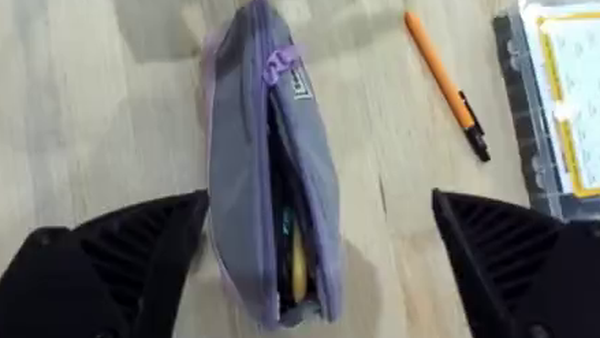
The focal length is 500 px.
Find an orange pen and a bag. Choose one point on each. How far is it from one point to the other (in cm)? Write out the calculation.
Orange pen: pixel (454, 96), depth ≈ 42.7 cm
Bag: pixel (275, 208), depth ≈ 30.3 cm
Gap in the image plane ≈ 16.5 cm
Depth gap = 42.7 − 30.3 = 12.4 cm
Total distance = √(gap in the image plane² + depth gap²) = √(16.5² + 12.4²) = 20.6 cm
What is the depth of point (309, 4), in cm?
41.2
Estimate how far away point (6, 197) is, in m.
0.332
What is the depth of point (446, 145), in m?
0.427
